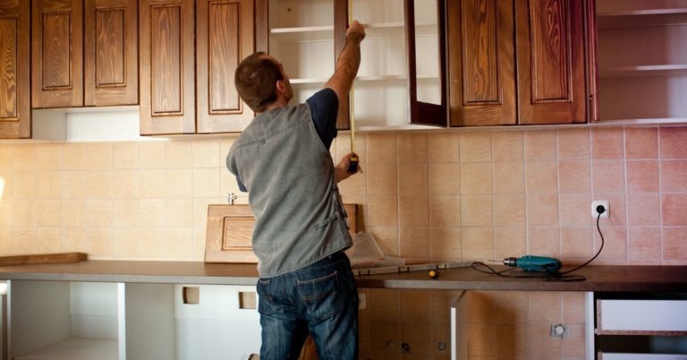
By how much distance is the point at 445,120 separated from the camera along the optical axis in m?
2.25

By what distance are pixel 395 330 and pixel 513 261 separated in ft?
2.15

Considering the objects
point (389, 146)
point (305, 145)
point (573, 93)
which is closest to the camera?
point (305, 145)

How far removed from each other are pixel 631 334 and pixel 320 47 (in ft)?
5.80

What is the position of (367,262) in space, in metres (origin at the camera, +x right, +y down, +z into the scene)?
(0.09, 0.33, 2.23)

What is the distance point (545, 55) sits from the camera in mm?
2229

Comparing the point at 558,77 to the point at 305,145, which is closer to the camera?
the point at 305,145

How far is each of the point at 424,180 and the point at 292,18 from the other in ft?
3.26

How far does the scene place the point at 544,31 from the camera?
2232 mm

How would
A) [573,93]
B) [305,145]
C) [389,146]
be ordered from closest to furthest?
1. [305,145]
2. [573,93]
3. [389,146]

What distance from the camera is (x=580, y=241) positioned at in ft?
8.13

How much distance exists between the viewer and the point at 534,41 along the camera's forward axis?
2238mm

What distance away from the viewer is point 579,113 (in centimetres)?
221

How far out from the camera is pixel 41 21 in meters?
2.57

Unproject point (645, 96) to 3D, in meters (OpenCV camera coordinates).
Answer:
(1.32, -0.37, 2.47)

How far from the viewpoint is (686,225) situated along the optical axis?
2432 mm

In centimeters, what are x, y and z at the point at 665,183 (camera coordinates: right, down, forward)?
(140, 1, 245)

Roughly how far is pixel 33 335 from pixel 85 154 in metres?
0.89

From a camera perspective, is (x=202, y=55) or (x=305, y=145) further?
(x=202, y=55)

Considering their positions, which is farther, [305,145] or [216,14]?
[216,14]

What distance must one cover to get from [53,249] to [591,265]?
8.52 feet

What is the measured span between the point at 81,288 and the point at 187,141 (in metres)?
0.92

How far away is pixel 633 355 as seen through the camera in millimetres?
1939
